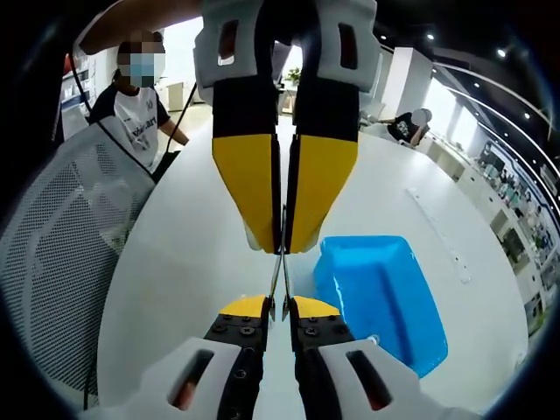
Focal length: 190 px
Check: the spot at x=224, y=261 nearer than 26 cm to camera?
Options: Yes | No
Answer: Yes
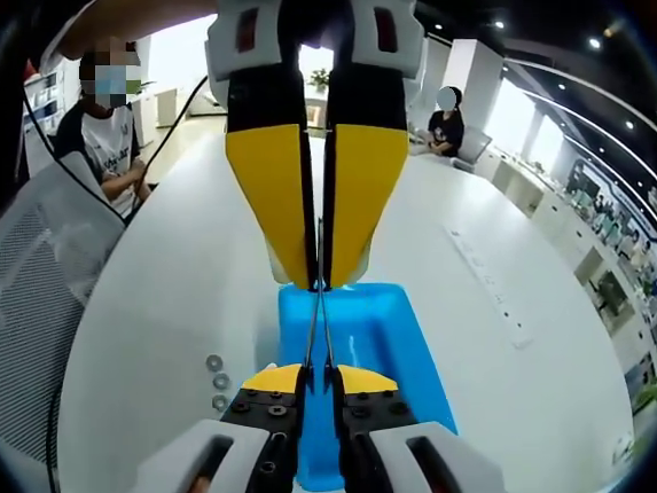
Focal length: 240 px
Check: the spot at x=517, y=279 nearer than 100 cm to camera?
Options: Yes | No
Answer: Yes
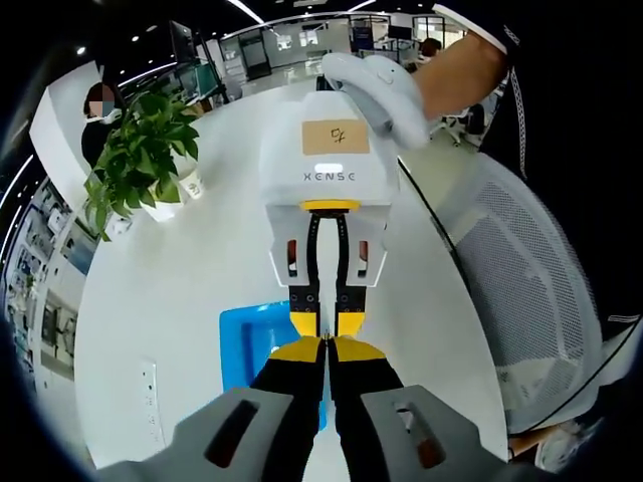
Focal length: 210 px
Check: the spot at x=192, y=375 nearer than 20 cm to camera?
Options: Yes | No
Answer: No
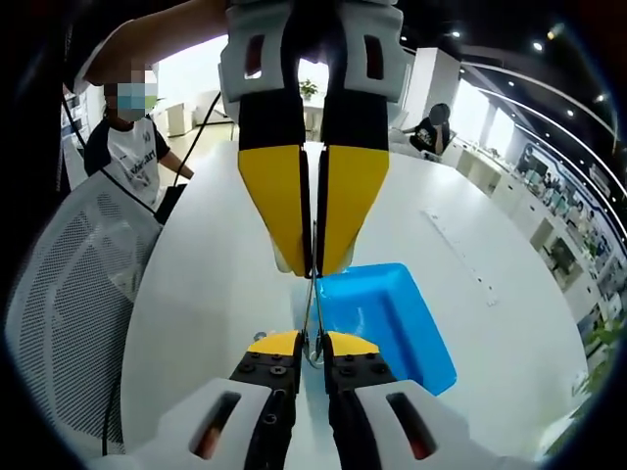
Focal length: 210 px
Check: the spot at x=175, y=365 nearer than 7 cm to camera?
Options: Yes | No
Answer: No
